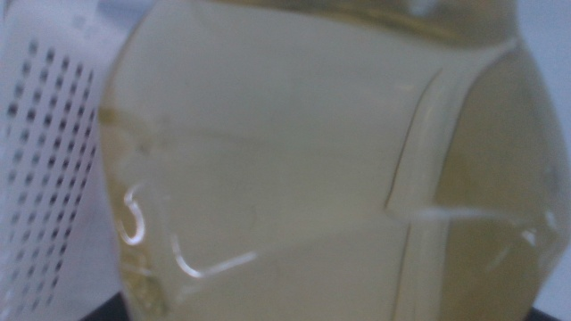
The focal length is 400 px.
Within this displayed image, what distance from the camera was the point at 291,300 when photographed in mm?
159

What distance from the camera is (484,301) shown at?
0.080 m

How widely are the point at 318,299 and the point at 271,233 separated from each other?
0.075 meters

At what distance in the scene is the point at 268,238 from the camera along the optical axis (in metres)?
0.217

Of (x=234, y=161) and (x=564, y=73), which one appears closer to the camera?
(x=234, y=161)

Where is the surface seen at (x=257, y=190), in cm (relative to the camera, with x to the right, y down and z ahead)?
(-1.7, 1.8, 24.7)

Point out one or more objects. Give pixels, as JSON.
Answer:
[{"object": "tea bottle", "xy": [311, 169]}]

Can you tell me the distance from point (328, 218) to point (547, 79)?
0.259 metres

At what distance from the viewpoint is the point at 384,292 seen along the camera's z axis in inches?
4.49

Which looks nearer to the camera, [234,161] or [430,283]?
[430,283]

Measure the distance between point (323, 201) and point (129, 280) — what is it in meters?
0.124

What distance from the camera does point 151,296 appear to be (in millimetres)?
84

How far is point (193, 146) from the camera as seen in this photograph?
0.271 meters

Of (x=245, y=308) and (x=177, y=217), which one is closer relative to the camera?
(x=245, y=308)

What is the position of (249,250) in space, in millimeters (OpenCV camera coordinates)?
(-19, 47, 210)

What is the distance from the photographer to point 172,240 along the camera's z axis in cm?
20.6

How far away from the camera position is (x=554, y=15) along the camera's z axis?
368 mm

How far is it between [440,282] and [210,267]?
0.131m
